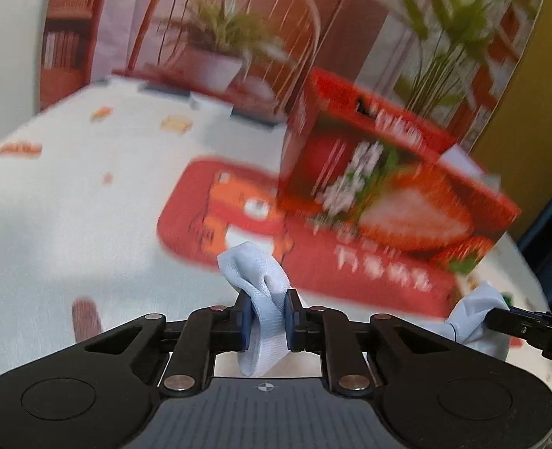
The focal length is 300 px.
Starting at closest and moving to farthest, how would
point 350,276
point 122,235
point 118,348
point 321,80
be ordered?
1. point 118,348
2. point 122,235
3. point 350,276
4. point 321,80

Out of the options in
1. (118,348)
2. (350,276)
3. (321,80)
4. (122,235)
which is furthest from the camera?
(321,80)

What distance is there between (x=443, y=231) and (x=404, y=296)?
0.098 meters

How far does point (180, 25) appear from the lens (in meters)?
0.531

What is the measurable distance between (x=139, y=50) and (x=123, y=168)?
1.567 feet

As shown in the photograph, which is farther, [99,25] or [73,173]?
[99,25]

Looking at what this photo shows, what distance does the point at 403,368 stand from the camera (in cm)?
6.2

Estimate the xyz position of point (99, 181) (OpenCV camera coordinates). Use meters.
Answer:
(-0.177, -0.043, 0.258)

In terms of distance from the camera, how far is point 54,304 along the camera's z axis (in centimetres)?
15.4

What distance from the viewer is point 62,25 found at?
48.2 cm

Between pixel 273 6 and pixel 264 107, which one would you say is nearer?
pixel 273 6

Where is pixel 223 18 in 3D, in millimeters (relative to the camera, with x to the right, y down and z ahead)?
(-111, -448, 526)

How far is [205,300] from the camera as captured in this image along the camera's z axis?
0.212 meters

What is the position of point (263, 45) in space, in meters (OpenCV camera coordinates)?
(-0.025, -0.394, 0.569)

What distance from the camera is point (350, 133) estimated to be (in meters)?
0.263

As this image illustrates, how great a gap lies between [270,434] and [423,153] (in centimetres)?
29.0

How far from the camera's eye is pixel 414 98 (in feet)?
2.038

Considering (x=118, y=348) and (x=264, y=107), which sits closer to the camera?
(x=118, y=348)

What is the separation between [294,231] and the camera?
0.309m

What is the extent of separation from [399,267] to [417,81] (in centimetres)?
51.0

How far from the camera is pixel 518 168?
0.606 metres

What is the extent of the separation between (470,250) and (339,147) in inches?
9.38

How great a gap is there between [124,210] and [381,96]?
623 mm
